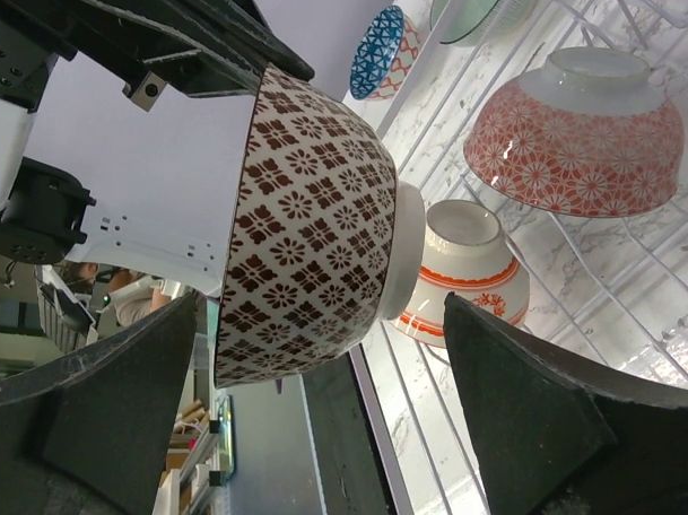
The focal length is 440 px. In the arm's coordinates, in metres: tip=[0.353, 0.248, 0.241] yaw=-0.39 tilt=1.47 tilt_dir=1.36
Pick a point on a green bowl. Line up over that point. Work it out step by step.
Green bowl: pixel (513, 17)
Going straight down, the gripper lands at: (386, 320)
Error right in the picture ≈ -0.009 m, after correcting for the viewing angle (in raw pixels, the point is right of the landing spot)
Error up in the picture ≈ 0.327 m
Picture right, in the arm's axes = (cos(yaw), sin(yaw)) = (cos(-0.39), sin(-0.39)) = (0.925, -0.380)
Picture up, in the arm's axes = (-sin(yaw), cos(yaw)) = (0.380, 0.925)
Move = error right * picture right + error up * picture up = -0.009 * (0.925, -0.380) + 0.327 * (0.380, 0.925) = (0.116, 0.306) m
Target = tip + move = (0.353, 0.248) + (0.116, 0.306) = (0.469, 0.554) m
Distance to move = sqrt(0.116^2 + 0.306^2) = 0.327 m
Already lined up (within 0.02 m)? 0.327 >= 0.02, so no
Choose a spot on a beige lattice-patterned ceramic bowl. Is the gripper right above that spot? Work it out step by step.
Beige lattice-patterned ceramic bowl: pixel (320, 267)
Going straight down, the gripper lands at: (386, 320)
Error right in the picture ≈ 0.028 m, after correcting for the viewing angle (in raw pixels, the point is left of the landing spot)
Error up in the picture ≈ 0.000 m
Picture right, in the arm's axes = (cos(yaw), sin(yaw)) = (cos(-0.39), sin(-0.39)) = (0.925, -0.380)
Picture up, in the arm's axes = (-sin(yaw), cos(yaw)) = (0.380, 0.925)
Move = error right * picture right + error up * picture up = 0.028 * (0.925, -0.380) + 0.000 * (0.380, 0.925) = (0.026, -0.011) m
Target = tip + move = (0.353, 0.248) + (0.026, -0.011) = (0.379, 0.237) m
Distance to move = sqrt(0.026^2 + (-0.011)^2) = 0.028 m
Lined up (within 0.02 m)? 0.028 >= 0.02, so no
